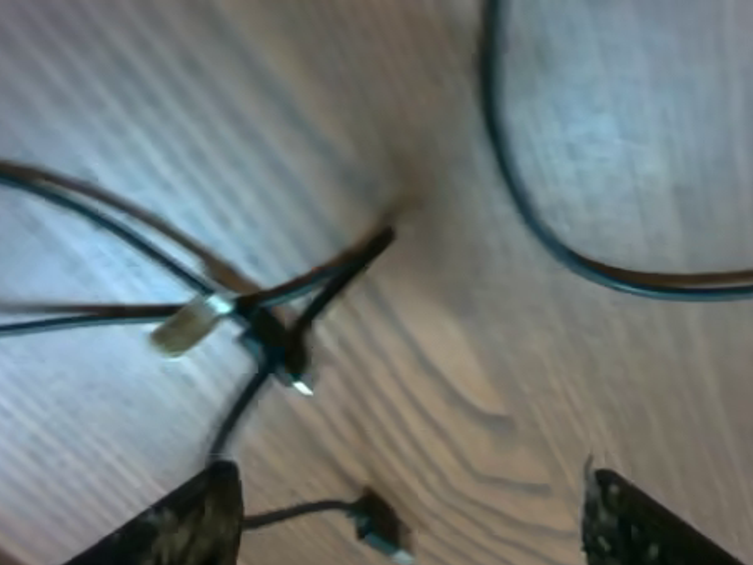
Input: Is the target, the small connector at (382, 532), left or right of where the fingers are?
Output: left
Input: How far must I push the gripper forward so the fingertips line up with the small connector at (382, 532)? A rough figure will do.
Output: approx. 7 cm
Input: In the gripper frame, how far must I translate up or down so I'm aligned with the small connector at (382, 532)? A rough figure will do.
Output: down 10 cm
